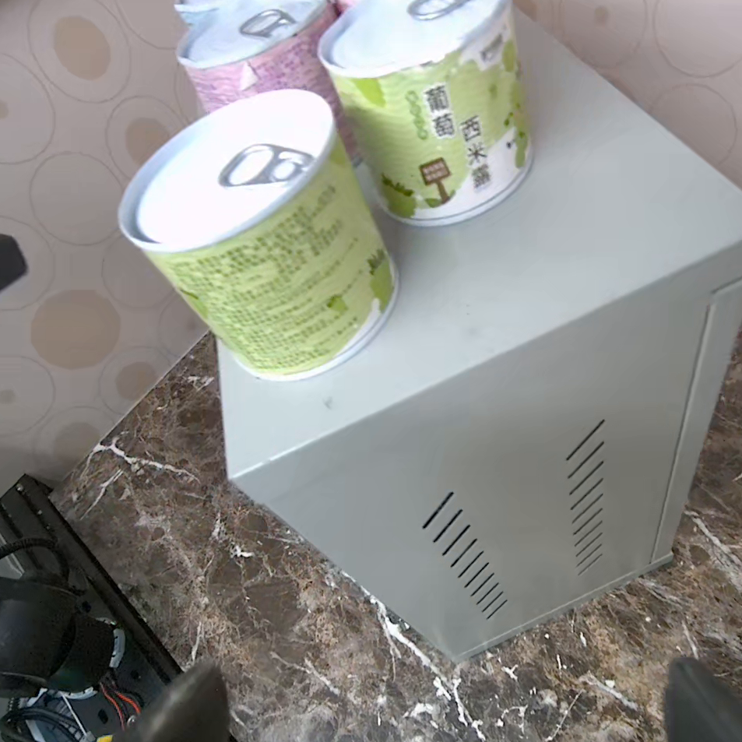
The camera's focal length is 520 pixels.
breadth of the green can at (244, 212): 67 mm
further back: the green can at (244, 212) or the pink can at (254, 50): the pink can
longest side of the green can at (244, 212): 96 mm
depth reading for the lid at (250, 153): 170 mm
